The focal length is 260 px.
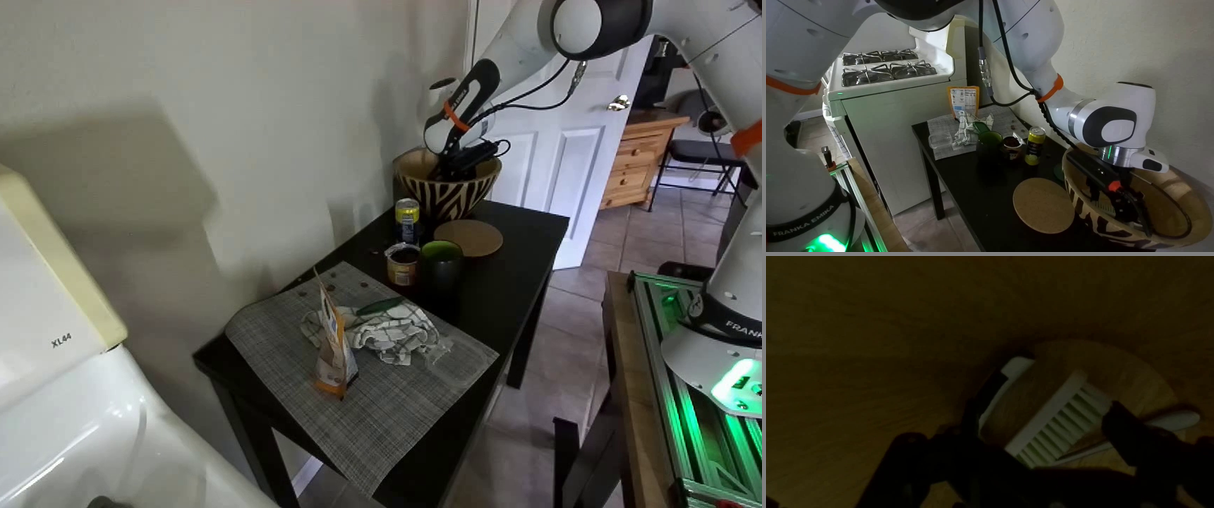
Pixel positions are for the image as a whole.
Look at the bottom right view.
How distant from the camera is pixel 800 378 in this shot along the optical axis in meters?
0.090

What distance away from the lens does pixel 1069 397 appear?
0.521 ft

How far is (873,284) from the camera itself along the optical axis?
0.240 ft

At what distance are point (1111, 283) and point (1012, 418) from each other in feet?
0.398

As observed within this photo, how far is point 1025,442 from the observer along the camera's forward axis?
17.1cm

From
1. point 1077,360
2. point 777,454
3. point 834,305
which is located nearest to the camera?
point 834,305

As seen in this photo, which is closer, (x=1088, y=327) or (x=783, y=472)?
(x=783, y=472)

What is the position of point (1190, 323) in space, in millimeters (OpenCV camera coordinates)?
(82, -25, 107)

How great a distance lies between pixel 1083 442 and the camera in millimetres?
183

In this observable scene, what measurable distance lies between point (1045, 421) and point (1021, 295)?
3.50 inches

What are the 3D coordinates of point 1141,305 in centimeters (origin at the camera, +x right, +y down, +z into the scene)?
(6.2, -3.2, 10.7)

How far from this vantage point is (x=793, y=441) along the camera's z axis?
0.106m

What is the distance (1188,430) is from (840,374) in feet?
0.653

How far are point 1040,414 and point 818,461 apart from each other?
4.85 inches

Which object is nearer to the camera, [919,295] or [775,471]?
[919,295]

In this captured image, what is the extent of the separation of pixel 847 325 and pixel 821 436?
0.200 feet

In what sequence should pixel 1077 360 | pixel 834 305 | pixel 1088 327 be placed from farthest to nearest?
pixel 1077 360
pixel 1088 327
pixel 834 305

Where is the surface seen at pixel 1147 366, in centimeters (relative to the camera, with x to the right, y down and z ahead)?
(9.7, -1.1, 15.9)

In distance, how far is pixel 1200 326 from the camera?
0.344 ft

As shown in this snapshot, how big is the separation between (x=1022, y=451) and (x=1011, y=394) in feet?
0.134

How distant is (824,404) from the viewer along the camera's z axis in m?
0.107

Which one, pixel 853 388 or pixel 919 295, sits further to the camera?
pixel 853 388

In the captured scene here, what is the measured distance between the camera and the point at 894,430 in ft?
0.498
